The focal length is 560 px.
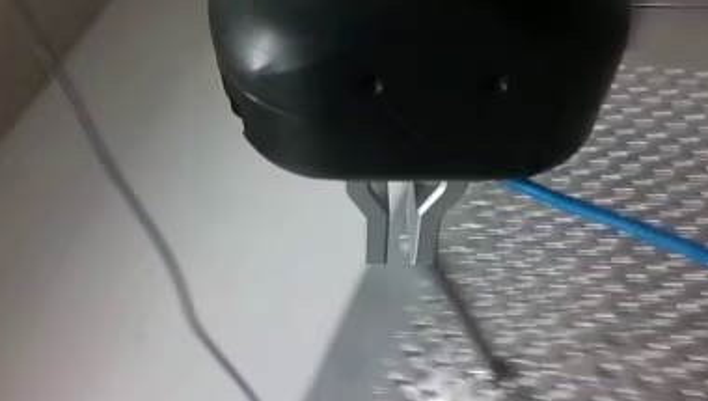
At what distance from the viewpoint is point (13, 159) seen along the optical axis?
2.290 ft

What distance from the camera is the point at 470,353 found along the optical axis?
13.91 inches

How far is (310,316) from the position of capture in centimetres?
41.4

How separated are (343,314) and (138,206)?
269mm

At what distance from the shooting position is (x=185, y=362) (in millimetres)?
433

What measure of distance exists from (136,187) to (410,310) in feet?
1.099

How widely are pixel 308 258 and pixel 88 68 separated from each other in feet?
1.607

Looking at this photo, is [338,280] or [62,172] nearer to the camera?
[338,280]

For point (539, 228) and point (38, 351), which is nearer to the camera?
point (539, 228)

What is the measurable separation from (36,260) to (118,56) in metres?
0.296

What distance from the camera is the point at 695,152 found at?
0.374 meters

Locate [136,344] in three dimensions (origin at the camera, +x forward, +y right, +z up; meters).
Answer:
(0.463, -0.178, -0.118)

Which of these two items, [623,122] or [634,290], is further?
[623,122]

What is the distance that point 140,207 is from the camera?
1.828 feet

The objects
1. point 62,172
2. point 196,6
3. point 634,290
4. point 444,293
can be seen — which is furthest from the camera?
point 196,6

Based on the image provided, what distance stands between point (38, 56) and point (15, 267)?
0.359m

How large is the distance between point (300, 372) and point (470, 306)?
0.126m

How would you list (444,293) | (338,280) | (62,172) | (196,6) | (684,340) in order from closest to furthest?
(684,340) < (444,293) < (338,280) < (62,172) < (196,6)

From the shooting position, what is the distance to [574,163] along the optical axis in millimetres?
404

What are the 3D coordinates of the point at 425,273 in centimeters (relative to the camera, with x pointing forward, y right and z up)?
(39.8, 5.1, -5.1)

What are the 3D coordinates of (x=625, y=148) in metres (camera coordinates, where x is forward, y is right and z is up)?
(0.395, 0.188, 0.036)

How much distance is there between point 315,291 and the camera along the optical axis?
1.393 feet

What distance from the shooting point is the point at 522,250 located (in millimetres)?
380
